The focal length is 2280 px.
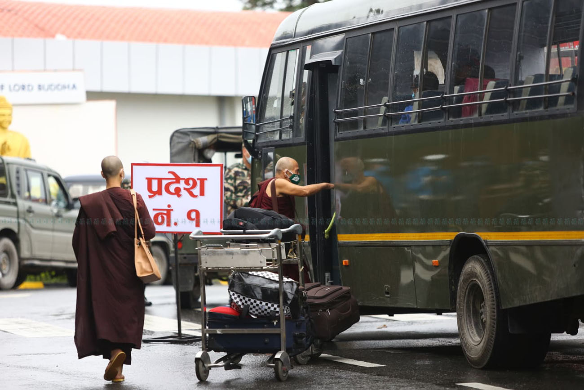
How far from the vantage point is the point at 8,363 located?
19856 mm

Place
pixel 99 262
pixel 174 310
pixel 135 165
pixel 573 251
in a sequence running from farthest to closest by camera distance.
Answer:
pixel 174 310
pixel 135 165
pixel 99 262
pixel 573 251

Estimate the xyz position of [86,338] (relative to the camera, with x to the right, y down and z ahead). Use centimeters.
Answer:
(-161, 113, 1795)

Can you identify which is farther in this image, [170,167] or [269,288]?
[170,167]

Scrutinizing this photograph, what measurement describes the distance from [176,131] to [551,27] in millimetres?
18058

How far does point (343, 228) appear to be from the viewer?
21602mm

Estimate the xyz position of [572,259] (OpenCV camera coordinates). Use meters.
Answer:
(1.88, 0.43, 15.31)

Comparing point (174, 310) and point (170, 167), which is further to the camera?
point (174, 310)

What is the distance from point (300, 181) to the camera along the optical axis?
903 inches

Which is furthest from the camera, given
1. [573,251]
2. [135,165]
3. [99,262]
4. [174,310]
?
[174,310]

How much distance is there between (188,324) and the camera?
27121 millimetres

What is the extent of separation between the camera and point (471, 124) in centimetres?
1762

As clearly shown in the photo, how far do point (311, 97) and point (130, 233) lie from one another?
199 inches

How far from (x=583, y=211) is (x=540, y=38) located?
169cm

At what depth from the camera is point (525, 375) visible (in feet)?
56.7

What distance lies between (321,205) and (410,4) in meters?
3.36

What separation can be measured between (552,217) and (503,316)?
179cm

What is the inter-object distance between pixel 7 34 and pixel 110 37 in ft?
13.5

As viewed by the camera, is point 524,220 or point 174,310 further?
point 174,310

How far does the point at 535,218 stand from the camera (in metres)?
16.0

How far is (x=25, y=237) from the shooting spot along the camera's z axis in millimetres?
41055

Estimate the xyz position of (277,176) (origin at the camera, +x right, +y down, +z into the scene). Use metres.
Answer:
(-0.14, -0.17, 21.30)

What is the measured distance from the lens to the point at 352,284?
2150cm
